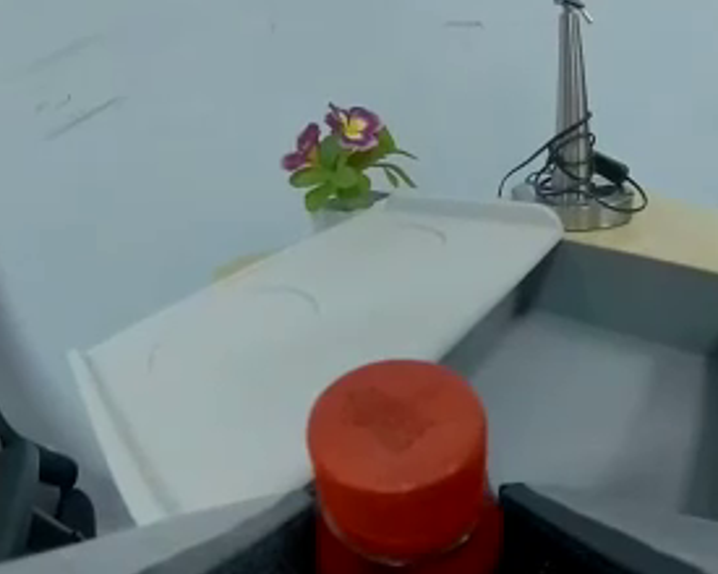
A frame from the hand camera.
**Question:** What's the camera depth reading for the point at (48, 251)?
**Answer:** 23.2 inches

**Question:** the point at (497, 366) further from lens than the point at (492, 48)
**Answer:** no

**Question:** Depth-wise, the point at (353, 76) or the point at (651, 468): which comes first?
**Answer:** the point at (651, 468)

